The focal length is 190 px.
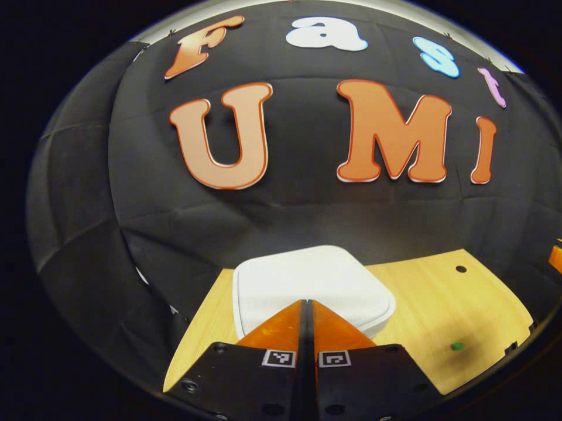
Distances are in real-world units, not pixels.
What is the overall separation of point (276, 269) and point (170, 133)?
53.2 cm

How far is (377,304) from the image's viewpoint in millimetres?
193

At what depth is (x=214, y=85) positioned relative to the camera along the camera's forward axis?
38.3cm

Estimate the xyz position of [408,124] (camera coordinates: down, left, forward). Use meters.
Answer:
(-0.273, -0.333, 0.369)

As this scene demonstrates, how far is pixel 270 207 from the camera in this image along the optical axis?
54.4 cm

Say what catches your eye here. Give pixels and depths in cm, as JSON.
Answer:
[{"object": "white garbage bin", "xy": [311, 281], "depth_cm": 26.9}]

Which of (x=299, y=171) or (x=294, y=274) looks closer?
(x=294, y=274)

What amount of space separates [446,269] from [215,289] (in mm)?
943

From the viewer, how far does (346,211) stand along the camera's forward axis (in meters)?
0.522

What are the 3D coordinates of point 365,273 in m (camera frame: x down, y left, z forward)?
(0.117, -0.134, 0.265)

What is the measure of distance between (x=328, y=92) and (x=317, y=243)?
51.0 centimetres

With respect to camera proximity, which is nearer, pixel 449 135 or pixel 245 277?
pixel 245 277

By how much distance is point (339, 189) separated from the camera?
1.595ft

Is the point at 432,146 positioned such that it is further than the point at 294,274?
Yes

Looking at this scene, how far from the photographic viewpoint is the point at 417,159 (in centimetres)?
41.3

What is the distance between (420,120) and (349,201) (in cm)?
35.4

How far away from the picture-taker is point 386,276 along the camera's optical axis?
22.91 inches

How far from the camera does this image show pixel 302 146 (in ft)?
1.438
